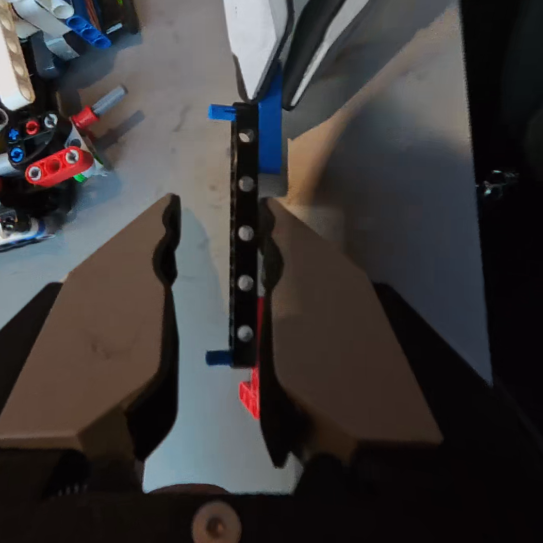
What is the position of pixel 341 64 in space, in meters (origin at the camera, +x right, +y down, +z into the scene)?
(0.025, -0.079, 0.155)

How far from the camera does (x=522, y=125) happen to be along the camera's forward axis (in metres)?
0.142

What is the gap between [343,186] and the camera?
15.6 centimetres

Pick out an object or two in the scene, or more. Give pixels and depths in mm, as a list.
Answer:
- black holed beam (245, 235): 134 mm

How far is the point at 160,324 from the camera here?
3.25 inches

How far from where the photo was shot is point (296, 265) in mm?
101

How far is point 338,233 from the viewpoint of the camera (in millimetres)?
157

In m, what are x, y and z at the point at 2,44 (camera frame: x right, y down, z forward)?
(-0.086, -0.073, 0.118)

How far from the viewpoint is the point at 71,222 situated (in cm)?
16.5

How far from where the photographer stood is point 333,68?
6.10 inches

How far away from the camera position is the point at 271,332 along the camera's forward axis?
3.30 inches
